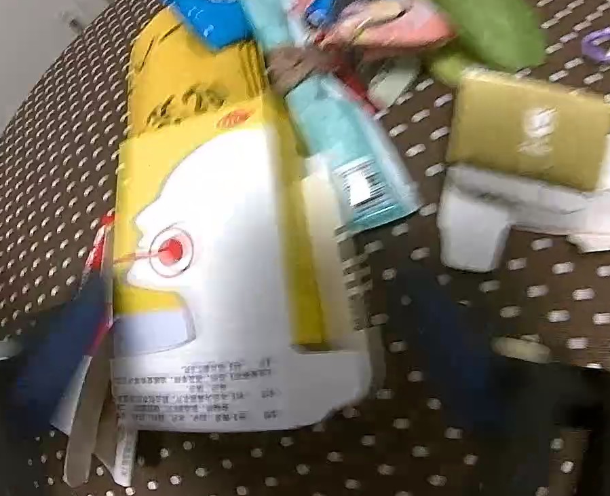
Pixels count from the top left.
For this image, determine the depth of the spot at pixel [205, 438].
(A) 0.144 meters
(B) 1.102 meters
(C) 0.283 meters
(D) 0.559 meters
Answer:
A
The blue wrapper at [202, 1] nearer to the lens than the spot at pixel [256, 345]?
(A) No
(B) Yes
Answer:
A
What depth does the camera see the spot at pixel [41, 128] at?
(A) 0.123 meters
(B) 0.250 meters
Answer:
B
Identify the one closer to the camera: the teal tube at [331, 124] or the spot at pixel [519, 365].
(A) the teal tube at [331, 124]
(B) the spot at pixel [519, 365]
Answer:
B
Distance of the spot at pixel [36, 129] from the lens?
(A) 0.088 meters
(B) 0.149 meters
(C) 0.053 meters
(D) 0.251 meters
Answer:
D
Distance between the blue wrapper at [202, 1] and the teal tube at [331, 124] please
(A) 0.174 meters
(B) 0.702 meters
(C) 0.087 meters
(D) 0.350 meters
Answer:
C
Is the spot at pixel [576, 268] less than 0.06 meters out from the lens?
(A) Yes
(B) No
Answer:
B
